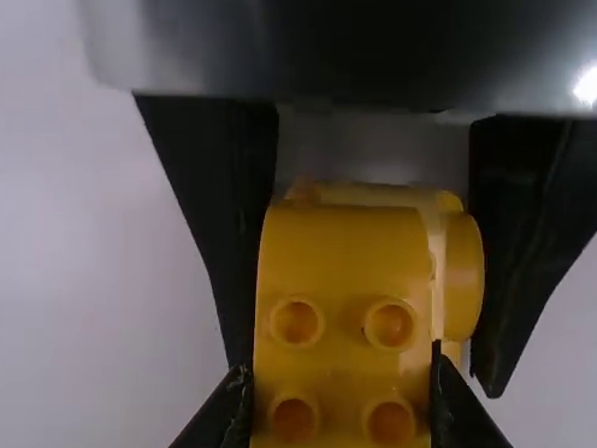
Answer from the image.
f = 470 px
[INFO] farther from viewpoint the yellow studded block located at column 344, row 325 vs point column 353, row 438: the yellow studded block located at column 344, row 325
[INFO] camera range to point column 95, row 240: 15.2 cm
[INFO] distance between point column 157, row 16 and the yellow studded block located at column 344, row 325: 5.7 cm
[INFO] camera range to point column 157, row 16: 5.5 cm
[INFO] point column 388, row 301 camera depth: 8.2 cm
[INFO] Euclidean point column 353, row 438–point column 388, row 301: 2.5 cm
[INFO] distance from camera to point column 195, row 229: 10.2 cm
